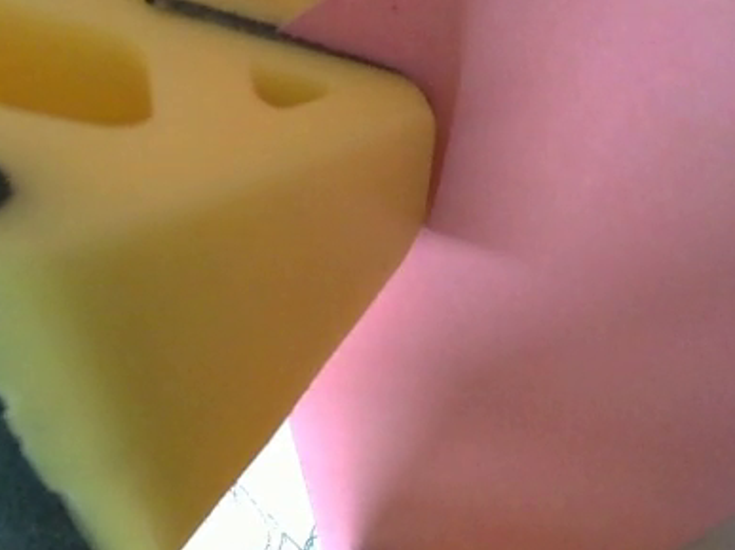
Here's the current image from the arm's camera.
- what is distance of the point at (521, 228) to the camera
Give it in cm.
= 5.9
- How far is the point at (16, 150) located from the point at (365, 520)? Give it in cm.
= 6.3
- More than 9 centimeters between the camera and the point at (0, 71)? Answer yes or no.
= No
